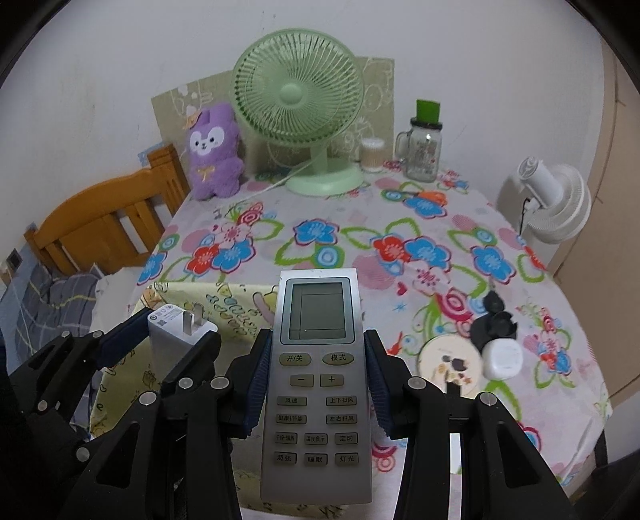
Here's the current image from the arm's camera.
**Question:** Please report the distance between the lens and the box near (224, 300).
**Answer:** ~19.3 cm

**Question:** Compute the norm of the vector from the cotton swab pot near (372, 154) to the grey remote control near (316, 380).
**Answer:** ~53.0 cm

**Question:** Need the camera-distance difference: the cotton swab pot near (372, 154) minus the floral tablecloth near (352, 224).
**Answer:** ~11.3 cm

